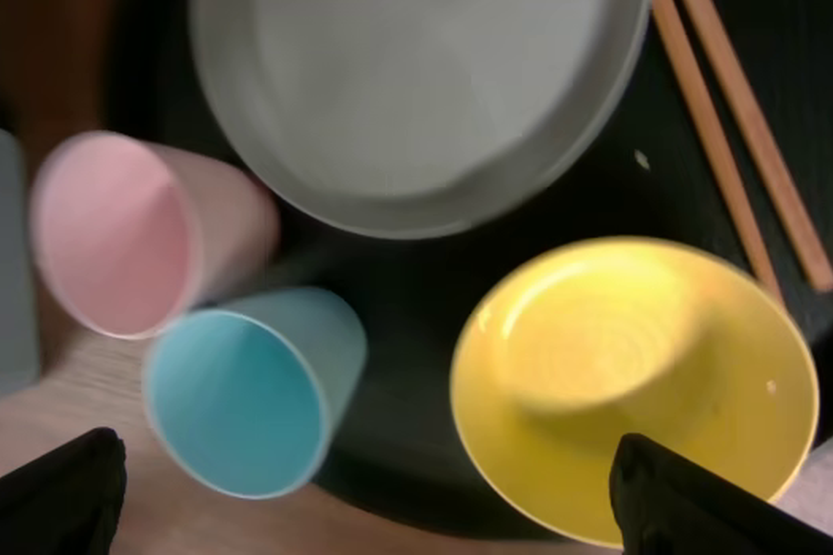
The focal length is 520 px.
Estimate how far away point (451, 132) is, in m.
0.228
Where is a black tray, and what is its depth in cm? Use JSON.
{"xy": [399, 470], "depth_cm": 27.3}
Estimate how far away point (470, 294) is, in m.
0.242
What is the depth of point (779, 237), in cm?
19.7
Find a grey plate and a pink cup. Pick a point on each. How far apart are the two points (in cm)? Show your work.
Grey plate: pixel (413, 97), depth ≈ 23.0 cm
Pink cup: pixel (156, 221), depth ≈ 24.3 cm
Gap in the image plane ≈ 13.2 cm
Depth gap = 24.3 - 23.0 = 1.3 cm
Straight-line distance = √(gap in the image plane² + depth gap²) = √(13.2² + 1.3²) = 13.3 cm
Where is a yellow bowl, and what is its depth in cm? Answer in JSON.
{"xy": [625, 340], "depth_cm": 22.1}
